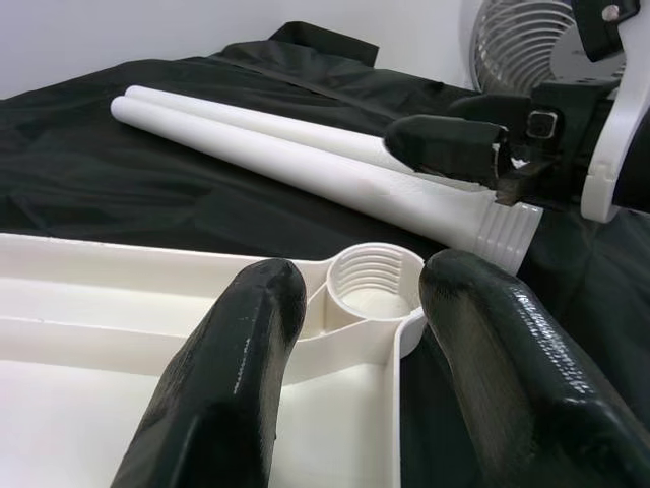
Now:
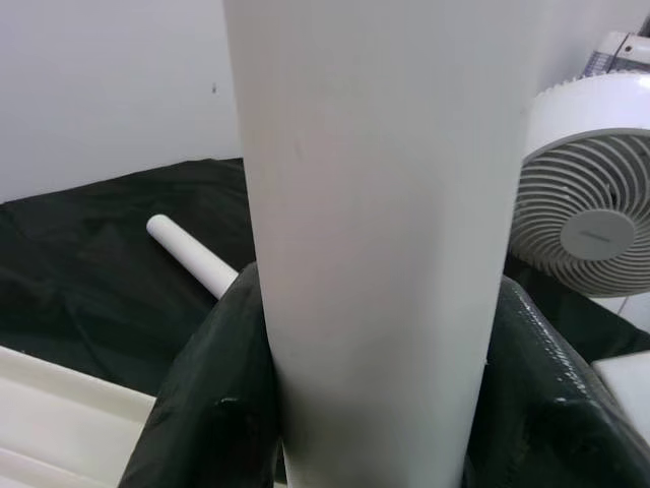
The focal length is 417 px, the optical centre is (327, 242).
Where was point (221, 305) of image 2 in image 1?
on the gripper
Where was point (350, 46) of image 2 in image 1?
out of view
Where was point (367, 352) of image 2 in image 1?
out of view
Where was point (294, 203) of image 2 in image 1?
out of view
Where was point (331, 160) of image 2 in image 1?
out of view
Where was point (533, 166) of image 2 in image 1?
out of view
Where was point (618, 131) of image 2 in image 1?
out of view
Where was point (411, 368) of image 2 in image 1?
out of view
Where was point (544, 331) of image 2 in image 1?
on the gripper
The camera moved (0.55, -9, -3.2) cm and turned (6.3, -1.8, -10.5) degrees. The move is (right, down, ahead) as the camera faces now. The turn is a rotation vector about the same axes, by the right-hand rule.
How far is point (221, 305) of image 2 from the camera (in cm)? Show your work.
Match in image 1: it moves with the camera, so can't triangulate
Depth by eye ≈ 6.8 cm
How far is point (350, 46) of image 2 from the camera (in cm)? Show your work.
Match in image 1: out of view, so can't triangulate
Depth by eye ≈ 5.3 cm
